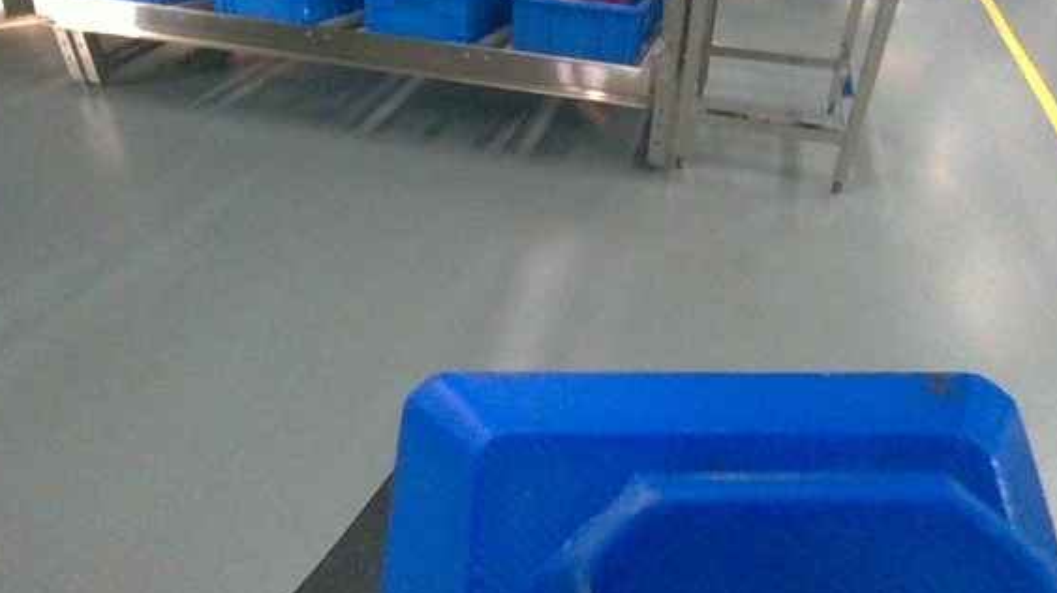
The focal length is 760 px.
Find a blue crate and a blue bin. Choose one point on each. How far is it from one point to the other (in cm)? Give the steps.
Blue crate: at (551, 23), depth ≈ 200.3 cm
Blue bin: at (534, 486), depth ≈ 6.5 cm
Offset across the image ≈ 66.2 cm
Depth offset = 200.3 − 6.5 = 193.8 cm
Straight-line distance = √(offset across the image² + depth offset²) = √(66.2² + 193.8²) = 204.8 cm
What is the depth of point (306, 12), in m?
2.109
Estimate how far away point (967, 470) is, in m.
0.062
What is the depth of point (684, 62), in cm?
213.4
